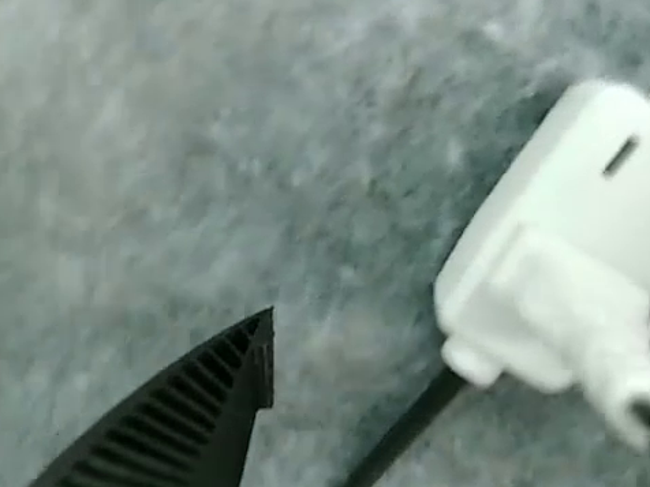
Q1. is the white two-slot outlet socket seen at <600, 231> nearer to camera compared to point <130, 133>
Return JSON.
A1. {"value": true}

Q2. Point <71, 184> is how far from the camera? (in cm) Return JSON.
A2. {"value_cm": 13.0}

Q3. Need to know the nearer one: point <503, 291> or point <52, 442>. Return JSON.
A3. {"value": "point <503, 291>"}

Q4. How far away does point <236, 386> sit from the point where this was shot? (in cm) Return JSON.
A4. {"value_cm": 11.1}

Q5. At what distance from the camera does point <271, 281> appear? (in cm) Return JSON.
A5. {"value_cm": 12.9}

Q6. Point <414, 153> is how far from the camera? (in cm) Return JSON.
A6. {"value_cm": 11.9}

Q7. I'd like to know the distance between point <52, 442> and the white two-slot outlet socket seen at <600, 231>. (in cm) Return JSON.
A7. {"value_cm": 12.7}

